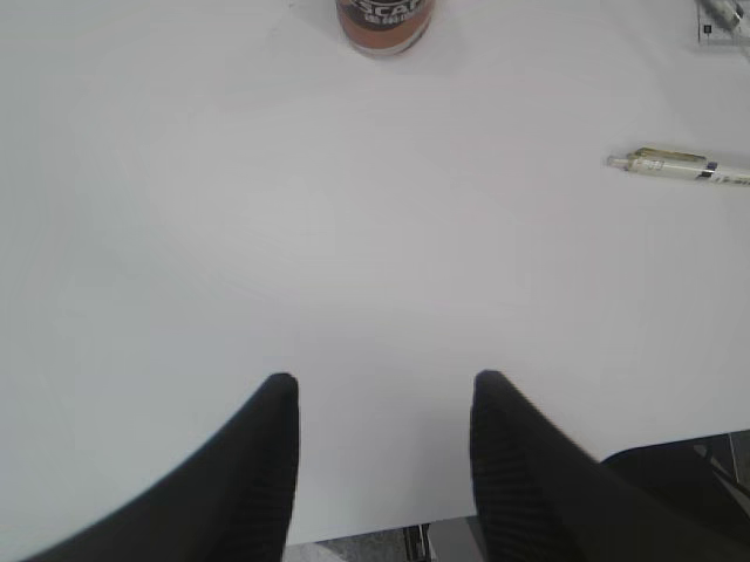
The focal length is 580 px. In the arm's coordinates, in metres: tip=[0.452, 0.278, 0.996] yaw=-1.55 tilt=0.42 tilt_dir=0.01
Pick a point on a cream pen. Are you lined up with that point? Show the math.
Cream pen: pixel (687, 168)
Where the gripper would land: (379, 335)
Offset right in the picture ≈ 0.184 m
Offset up in the picture ≈ 0.102 m
Picture right, in the arm's axes = (cos(yaw), sin(yaw)) = (cos(-1.55), sin(-1.55)) = (0.021, -1.000)
Picture up, in the arm's axes = (-sin(yaw), cos(yaw)) = (1.000, 0.021)
Move = offset right * picture right + offset up * picture up = 0.184 * (0.021, -1.000) + 0.102 * (1.000, 0.021) = (0.106, -0.182) m
Goal = tip + move = (0.452, 0.278) + (0.106, -0.182) = (0.558, 0.096) m
Distance to move = sqrt(0.106^2 + (-0.182)^2) = 0.211 m
Lined up (within 0.02 m)? 0.211 >= 0.02, so no
